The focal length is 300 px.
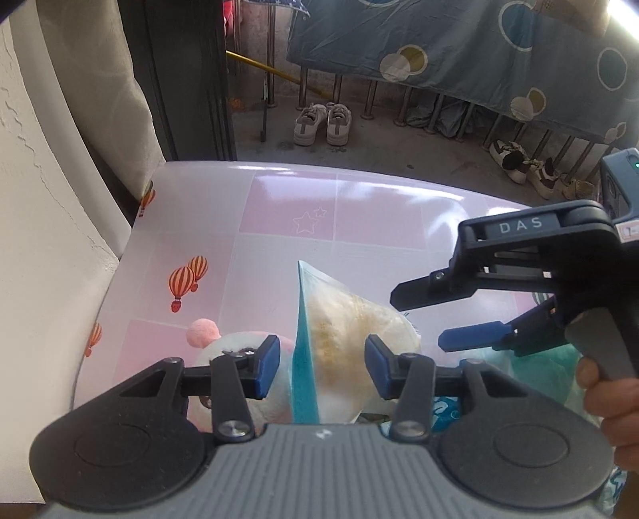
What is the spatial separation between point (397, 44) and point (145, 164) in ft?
3.416

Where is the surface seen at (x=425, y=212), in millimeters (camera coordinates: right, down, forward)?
(115, -70, 323)

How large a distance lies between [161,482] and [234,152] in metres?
0.812

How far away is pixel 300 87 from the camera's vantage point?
1105 millimetres

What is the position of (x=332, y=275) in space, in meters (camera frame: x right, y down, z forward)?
(0.008, 0.001, 0.275)

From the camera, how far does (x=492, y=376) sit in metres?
0.081

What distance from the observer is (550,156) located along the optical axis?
3.640 ft

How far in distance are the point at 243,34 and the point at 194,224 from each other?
1.176 metres

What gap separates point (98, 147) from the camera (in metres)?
0.215

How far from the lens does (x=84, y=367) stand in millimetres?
207

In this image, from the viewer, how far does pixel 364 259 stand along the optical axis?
286 millimetres

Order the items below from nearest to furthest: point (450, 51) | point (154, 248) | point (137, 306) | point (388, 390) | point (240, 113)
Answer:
point (388, 390)
point (137, 306)
point (154, 248)
point (450, 51)
point (240, 113)

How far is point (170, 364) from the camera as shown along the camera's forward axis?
8.8cm

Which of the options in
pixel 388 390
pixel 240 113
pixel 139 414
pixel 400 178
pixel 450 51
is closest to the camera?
pixel 139 414

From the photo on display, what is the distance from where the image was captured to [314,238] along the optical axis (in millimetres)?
294

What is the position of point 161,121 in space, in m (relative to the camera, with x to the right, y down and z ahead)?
(-0.248, -0.232, 0.364)

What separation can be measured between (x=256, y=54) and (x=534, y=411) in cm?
140.1

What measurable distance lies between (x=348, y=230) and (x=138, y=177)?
0.249 meters

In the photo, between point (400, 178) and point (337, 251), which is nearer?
point (337, 251)

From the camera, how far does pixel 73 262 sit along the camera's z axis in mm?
197

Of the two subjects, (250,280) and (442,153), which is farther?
(442,153)

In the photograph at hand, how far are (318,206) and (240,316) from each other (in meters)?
0.144
